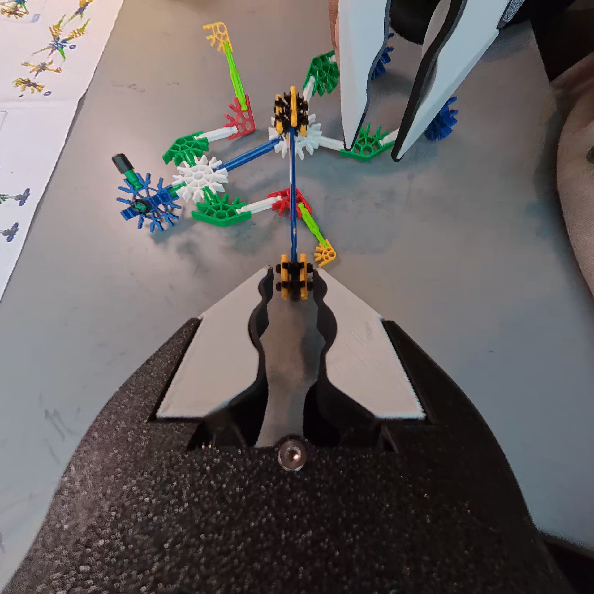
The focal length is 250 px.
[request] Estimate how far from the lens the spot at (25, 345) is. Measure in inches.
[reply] roughly 6.4 in
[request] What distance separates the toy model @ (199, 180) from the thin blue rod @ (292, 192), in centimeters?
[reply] roughly 6.7 cm
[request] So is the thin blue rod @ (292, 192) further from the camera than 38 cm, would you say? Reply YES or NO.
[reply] NO
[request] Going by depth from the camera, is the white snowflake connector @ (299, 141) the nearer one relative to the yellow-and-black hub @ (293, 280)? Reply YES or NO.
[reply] NO
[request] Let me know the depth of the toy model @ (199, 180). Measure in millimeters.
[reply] roughly 171 mm
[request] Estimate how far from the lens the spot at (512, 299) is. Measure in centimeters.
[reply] roughly 15.5 cm
